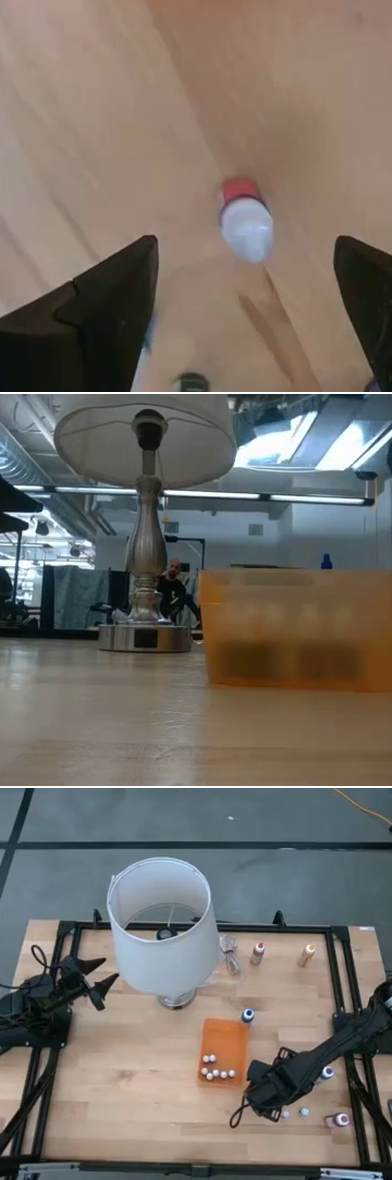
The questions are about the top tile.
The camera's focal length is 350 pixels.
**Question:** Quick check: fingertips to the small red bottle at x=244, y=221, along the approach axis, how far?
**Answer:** It's 1.1cm.

